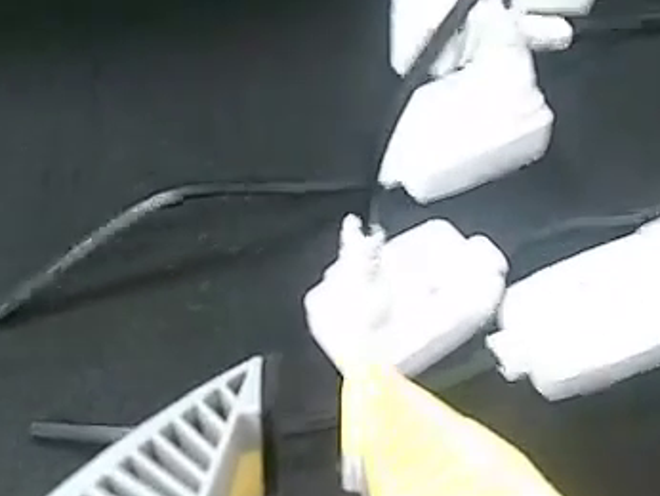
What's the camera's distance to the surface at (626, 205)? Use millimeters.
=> 272 mm.
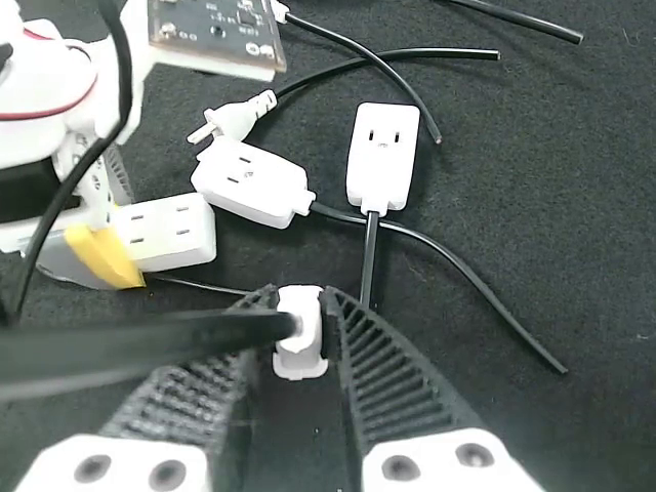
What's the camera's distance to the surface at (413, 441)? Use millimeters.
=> 78 mm.
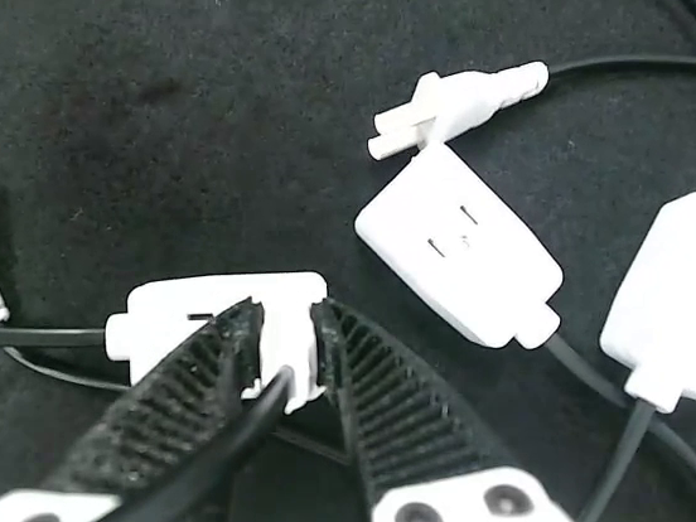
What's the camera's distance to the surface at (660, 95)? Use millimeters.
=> 170 mm.
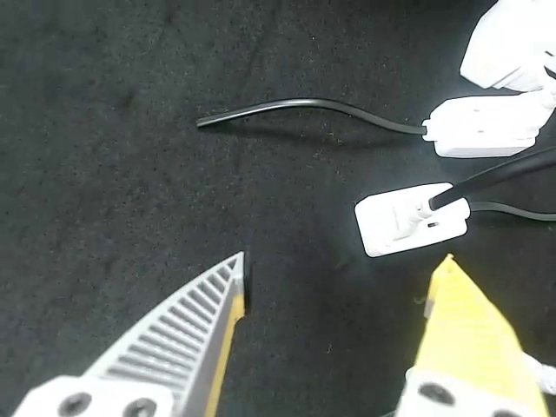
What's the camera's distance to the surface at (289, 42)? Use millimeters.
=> 223 mm.
